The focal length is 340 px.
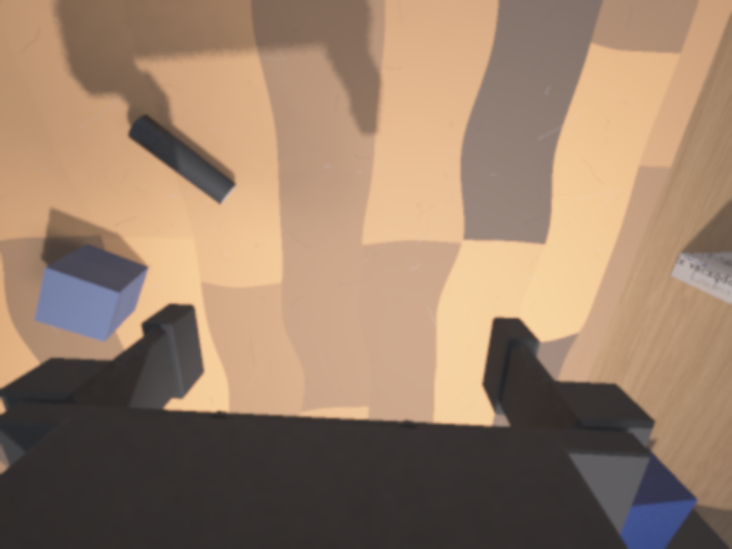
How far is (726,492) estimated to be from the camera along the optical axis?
1.763 meters

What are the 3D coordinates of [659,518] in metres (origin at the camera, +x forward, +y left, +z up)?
(1.298, -1.112, -0.923)

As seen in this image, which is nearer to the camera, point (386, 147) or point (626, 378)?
point (386, 147)

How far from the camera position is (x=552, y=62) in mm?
179

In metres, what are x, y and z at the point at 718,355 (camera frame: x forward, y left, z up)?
(1.322, -1.358, -0.311)

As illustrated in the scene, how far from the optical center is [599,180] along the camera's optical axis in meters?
0.210

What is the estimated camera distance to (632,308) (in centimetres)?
117.6

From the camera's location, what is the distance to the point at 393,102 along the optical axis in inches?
7.05

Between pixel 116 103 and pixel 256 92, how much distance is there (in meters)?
0.067

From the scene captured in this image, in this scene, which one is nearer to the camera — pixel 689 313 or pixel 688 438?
pixel 689 313

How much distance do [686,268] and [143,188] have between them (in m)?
1.439

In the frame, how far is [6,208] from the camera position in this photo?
181 mm

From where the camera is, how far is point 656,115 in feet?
0.645

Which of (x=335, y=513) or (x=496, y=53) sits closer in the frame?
(x=335, y=513)

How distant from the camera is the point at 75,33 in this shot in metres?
0.153

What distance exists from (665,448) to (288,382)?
80.01 inches

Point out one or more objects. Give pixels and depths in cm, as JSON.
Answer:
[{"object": "block", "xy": [90, 292], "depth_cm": 17.1}, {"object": "battery", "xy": [180, 157], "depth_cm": 16.7}]

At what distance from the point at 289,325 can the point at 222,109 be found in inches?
5.19
